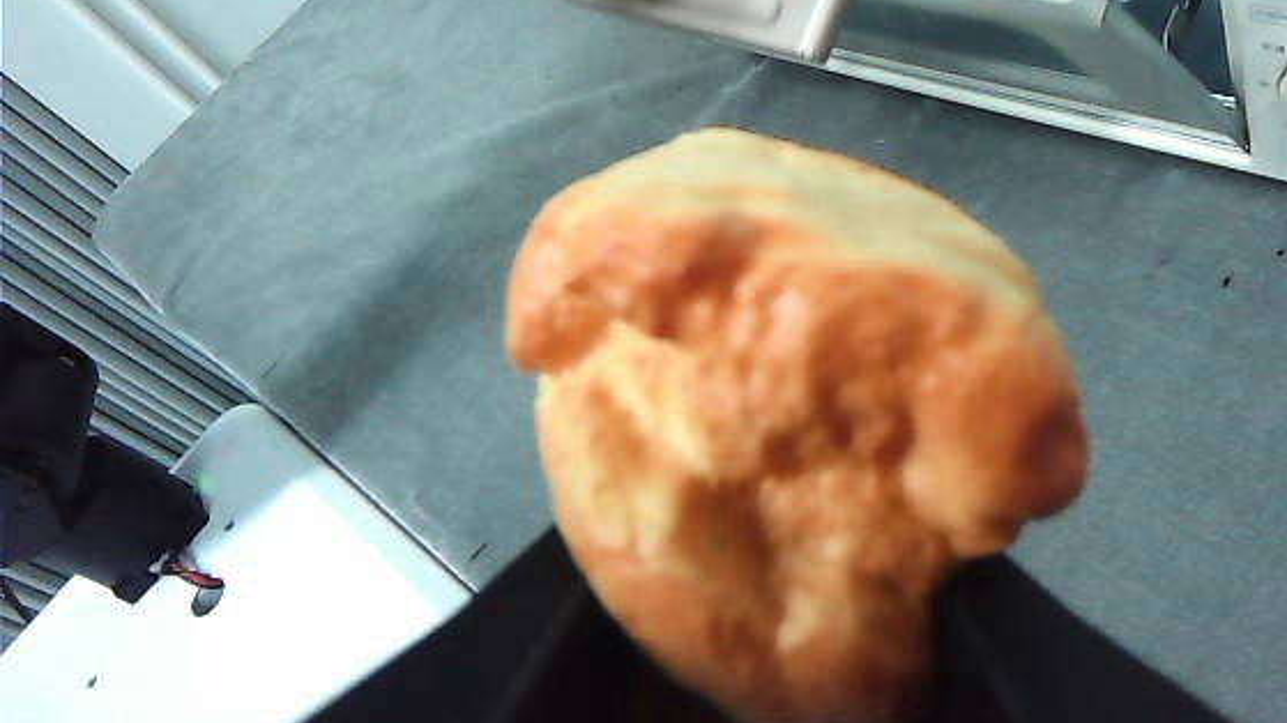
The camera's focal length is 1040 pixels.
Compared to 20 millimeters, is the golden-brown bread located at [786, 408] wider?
yep

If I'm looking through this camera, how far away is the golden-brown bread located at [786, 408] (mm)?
79

